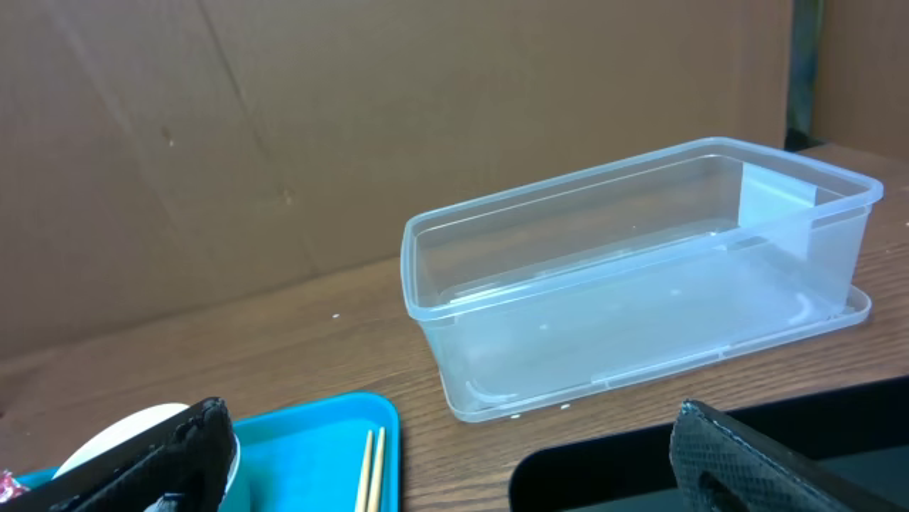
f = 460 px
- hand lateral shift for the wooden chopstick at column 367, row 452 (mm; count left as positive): +61
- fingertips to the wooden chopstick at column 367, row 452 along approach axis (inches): 6.7
